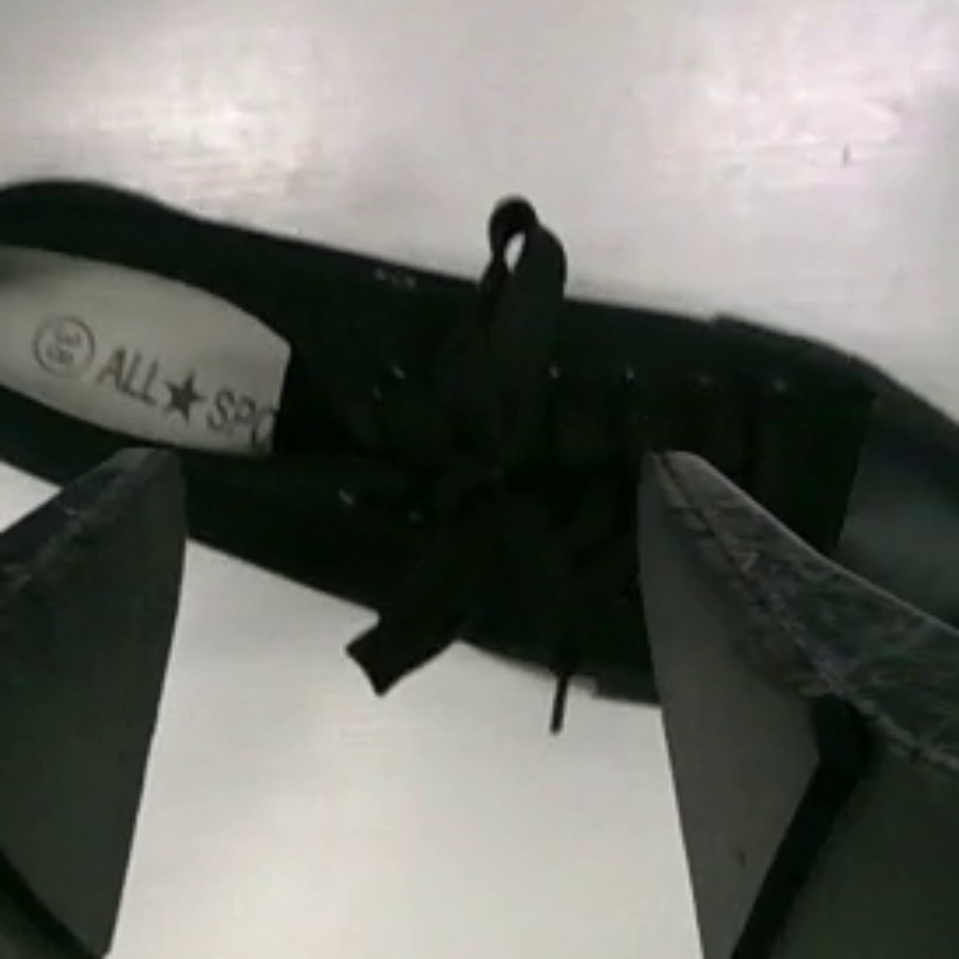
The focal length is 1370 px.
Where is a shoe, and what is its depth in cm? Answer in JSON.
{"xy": [407, 439], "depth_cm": 25.1}
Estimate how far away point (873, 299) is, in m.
0.330
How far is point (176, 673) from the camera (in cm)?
32.1
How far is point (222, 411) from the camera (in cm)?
29.1
